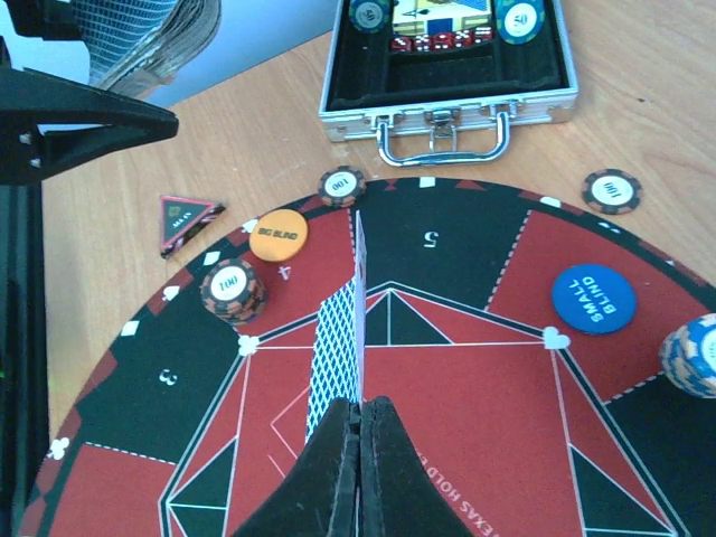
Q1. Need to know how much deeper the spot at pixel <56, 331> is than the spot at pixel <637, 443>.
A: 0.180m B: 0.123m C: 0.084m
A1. B

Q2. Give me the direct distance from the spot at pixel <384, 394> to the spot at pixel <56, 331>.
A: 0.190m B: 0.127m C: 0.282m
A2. C

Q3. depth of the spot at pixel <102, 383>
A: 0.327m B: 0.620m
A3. A

